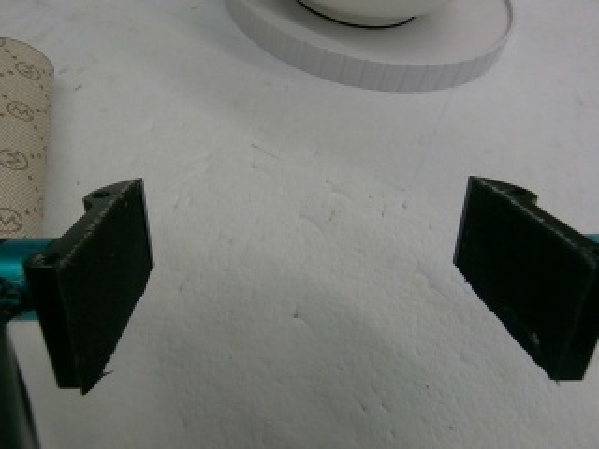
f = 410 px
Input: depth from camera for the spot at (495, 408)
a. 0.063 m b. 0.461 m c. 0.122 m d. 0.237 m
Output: c
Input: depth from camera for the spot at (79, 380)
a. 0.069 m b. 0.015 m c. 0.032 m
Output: a
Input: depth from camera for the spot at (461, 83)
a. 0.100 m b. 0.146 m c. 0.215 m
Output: c
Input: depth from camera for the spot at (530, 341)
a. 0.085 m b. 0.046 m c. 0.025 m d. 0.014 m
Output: a
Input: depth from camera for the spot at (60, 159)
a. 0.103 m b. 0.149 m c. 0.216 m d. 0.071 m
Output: b
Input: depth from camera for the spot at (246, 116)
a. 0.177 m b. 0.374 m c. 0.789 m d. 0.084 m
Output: a
